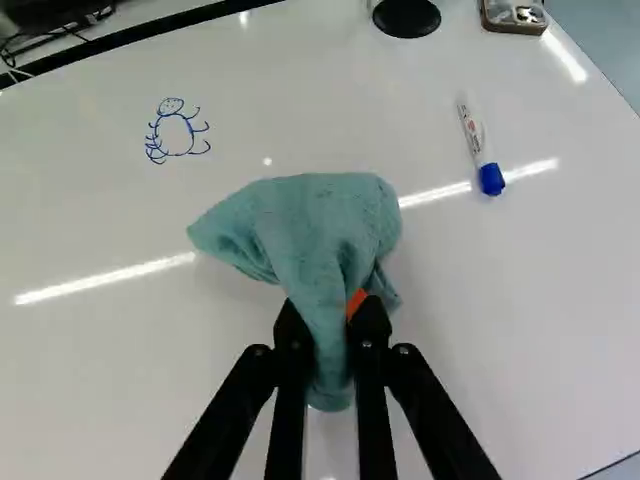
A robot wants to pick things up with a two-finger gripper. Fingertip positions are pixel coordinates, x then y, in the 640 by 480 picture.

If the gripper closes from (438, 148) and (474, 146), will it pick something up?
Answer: No

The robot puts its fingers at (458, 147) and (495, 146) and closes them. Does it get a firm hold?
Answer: Yes

